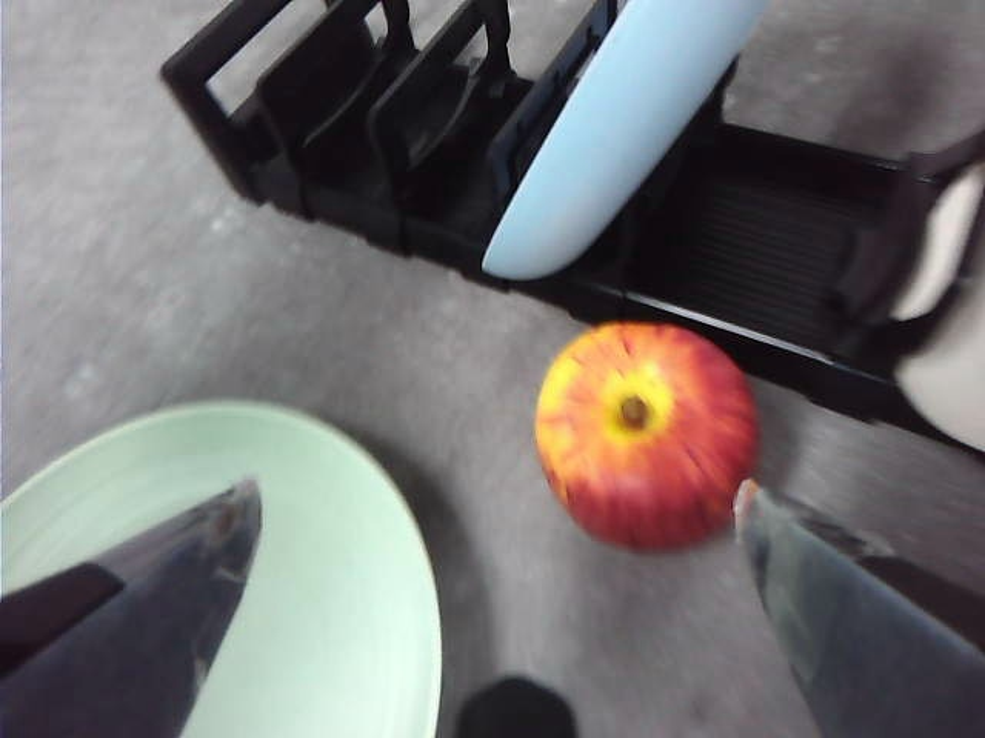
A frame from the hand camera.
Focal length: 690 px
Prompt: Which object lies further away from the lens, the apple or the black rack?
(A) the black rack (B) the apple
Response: A

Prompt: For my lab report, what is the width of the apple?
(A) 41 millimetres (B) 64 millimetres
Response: B

